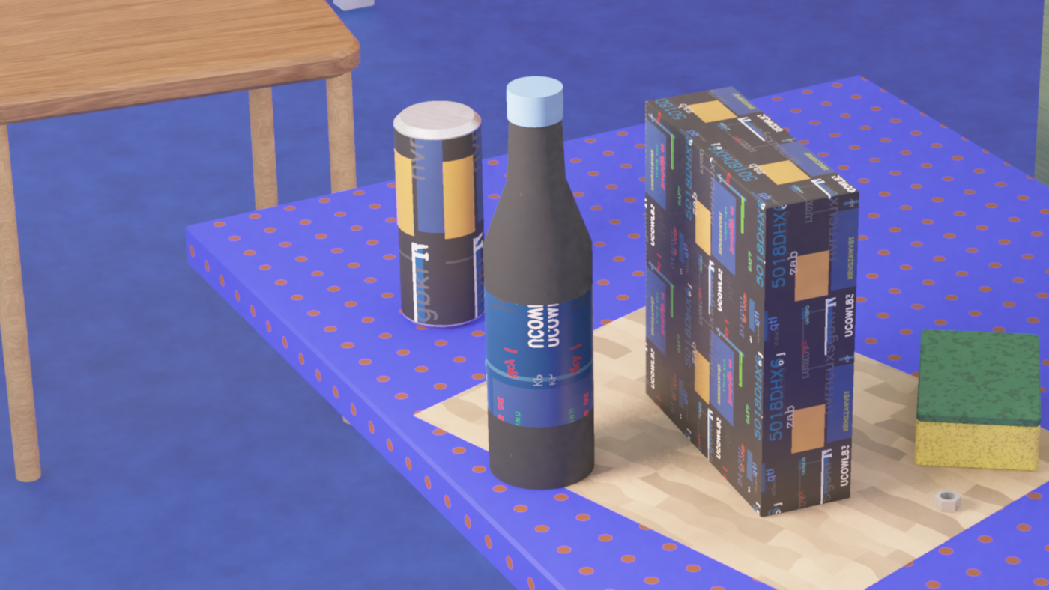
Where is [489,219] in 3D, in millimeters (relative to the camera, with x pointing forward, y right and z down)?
(2094, -23, -50)

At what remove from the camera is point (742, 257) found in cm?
169.1

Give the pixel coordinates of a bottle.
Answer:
(539,305)

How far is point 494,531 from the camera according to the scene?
5.690 ft

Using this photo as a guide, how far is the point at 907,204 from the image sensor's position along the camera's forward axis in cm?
210.2

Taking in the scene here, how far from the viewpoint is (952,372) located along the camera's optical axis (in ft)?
5.93

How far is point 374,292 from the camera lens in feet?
6.55

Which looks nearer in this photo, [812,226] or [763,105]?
[812,226]

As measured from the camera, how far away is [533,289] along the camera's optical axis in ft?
5.61

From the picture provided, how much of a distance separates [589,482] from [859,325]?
0.840 feet

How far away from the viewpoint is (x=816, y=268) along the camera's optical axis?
66.04 inches

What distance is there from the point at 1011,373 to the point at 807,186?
0.21m

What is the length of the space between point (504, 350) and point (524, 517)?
9.3cm

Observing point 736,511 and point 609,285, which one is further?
point 609,285

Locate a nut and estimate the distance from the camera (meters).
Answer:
(947, 501), 1.731 meters

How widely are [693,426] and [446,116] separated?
0.26 metres

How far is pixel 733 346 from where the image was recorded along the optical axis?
5.661 feet

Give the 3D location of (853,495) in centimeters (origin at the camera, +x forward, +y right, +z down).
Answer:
(175.3, 18.3, 11.1)
